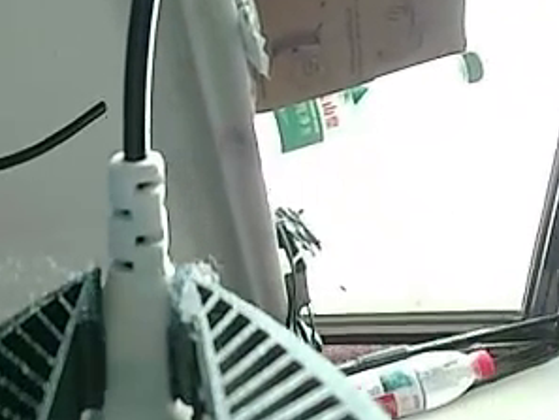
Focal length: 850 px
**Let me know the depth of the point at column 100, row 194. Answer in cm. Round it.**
61 cm

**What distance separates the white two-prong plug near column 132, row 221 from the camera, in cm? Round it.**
12 cm

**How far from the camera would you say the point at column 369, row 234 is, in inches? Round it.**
54 in

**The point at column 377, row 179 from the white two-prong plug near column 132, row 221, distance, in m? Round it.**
1.15 m

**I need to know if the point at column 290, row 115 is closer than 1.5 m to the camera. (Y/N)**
Y

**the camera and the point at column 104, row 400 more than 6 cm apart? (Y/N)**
Y

